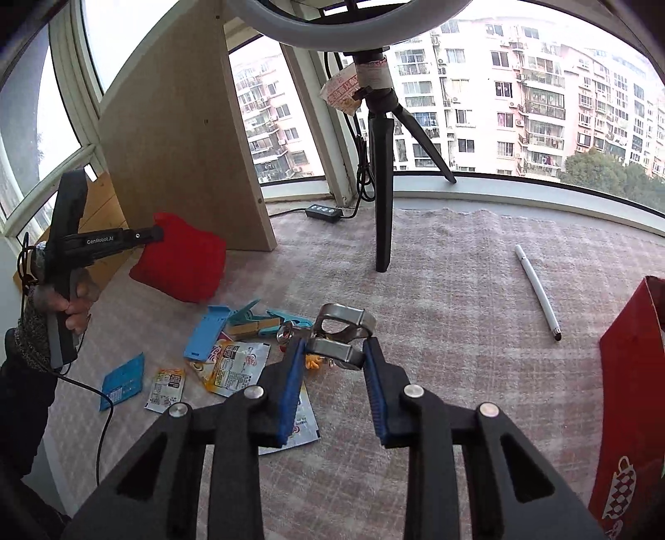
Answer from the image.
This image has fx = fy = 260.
[INFO] the point at 315,266 camera distance (inches): 12.1
[INFO] point-to-point distance the point at 406,169–the point at 166,311 (inches): 17.1
[INFO] the point at 251,323 depth (inches): 10.1
[INFO] estimated depth of the point at 406,169 (inches): 14.3
[INFO] the point at 358,374 camera range (inches): 7.9
[INFO] closest between the point at 491,233 and the point at 447,409: point at 447,409
[INFO] depth to the point at 166,311 (inches): 13.2
[INFO] measured distance the point at 315,266 to the point at 358,374 (inches): 5.9
